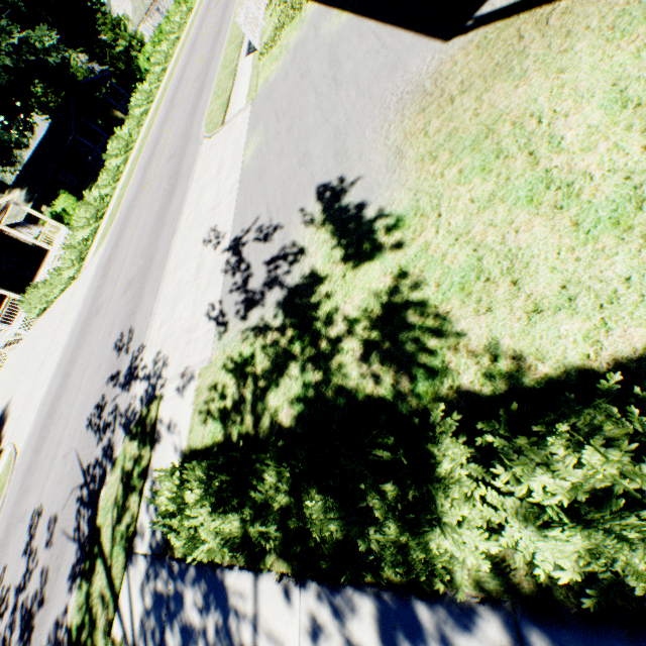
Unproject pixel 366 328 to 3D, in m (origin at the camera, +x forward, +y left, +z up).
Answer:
(4.56, -0.62, -0.08)

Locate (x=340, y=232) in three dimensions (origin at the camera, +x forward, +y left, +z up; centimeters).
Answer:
(573, -31, 160)

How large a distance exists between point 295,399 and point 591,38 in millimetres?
6122

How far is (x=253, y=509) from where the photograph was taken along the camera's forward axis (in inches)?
150

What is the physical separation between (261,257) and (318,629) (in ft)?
20.0

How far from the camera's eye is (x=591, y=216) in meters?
3.29

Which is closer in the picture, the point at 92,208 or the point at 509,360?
the point at 509,360

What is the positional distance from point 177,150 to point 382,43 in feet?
42.0

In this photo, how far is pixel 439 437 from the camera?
3051 mm

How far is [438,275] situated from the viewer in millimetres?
4156

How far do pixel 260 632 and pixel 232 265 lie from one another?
21.7 feet

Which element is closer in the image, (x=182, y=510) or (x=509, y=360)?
(x=509, y=360)

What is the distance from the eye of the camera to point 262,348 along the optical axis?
5.87 m

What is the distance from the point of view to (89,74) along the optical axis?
48.6 metres

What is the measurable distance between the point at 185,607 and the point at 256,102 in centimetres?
1360

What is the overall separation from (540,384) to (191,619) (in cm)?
540

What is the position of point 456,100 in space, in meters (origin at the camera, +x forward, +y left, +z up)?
(5.15, -2.13, 3.55)

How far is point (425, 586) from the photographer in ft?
9.27

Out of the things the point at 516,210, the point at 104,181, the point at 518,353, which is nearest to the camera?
the point at 518,353

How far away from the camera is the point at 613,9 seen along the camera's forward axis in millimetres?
4023

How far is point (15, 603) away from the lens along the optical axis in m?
8.30

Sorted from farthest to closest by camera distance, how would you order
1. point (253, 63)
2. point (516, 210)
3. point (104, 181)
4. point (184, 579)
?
point (104, 181)
point (253, 63)
point (184, 579)
point (516, 210)

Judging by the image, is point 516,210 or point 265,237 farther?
point 265,237
